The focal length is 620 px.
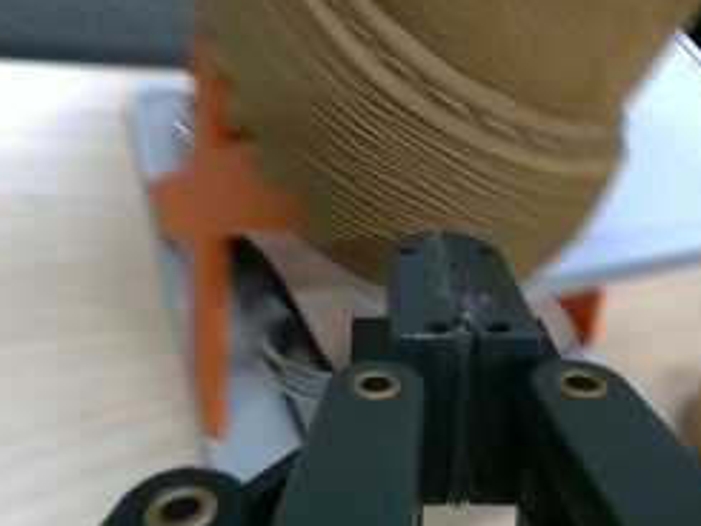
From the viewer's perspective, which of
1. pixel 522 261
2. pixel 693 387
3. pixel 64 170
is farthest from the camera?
pixel 693 387

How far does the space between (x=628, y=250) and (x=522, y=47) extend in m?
0.09

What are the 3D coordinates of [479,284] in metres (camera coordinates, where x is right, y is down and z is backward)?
(0.020, 0.003, -0.093)

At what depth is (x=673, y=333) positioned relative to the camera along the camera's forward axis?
0.44 m

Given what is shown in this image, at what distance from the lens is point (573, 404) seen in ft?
0.22

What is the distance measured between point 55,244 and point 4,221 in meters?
0.03

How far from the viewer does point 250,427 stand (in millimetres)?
282

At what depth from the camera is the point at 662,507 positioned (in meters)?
0.05

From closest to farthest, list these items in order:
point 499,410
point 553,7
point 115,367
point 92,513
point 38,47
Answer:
point 499,410, point 553,7, point 92,513, point 115,367, point 38,47

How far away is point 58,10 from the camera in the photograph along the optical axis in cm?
132.7

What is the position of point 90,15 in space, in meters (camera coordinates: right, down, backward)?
(-0.558, -0.533, -1.347)

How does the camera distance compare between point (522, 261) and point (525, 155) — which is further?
point (522, 261)

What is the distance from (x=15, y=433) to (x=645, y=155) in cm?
26.8

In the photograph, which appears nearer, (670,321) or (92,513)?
(92,513)

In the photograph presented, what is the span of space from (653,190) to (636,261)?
43 millimetres

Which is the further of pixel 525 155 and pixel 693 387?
pixel 693 387

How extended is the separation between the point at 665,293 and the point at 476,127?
1.334ft

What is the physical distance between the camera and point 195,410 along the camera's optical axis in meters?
0.29

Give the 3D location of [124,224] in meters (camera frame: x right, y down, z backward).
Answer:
(-0.118, -0.021, -0.334)

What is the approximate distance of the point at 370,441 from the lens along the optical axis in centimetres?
6.2

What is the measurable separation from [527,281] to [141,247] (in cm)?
23.0

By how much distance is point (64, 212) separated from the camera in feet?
1.07

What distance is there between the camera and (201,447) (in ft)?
0.92
